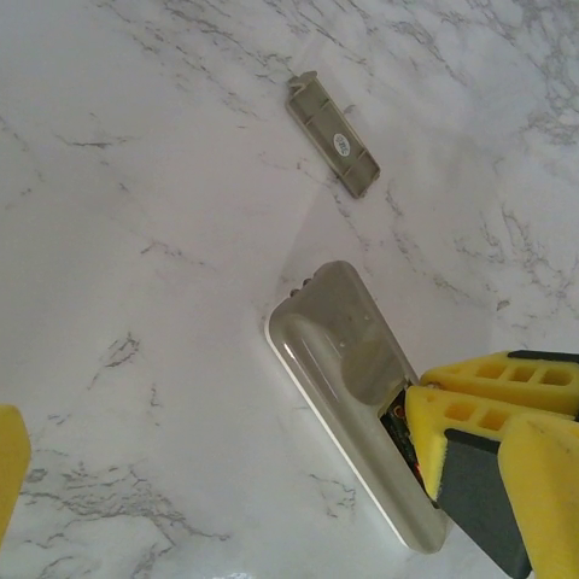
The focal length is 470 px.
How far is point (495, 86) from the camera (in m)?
0.301
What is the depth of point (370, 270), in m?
0.224
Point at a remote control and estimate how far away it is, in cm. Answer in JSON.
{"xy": [340, 362], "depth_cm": 17.9}
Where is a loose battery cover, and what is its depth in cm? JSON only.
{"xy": [332, 133], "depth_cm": 21.8}
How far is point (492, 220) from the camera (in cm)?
28.3
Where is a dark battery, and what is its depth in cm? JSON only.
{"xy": [403, 431], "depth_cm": 19.4}
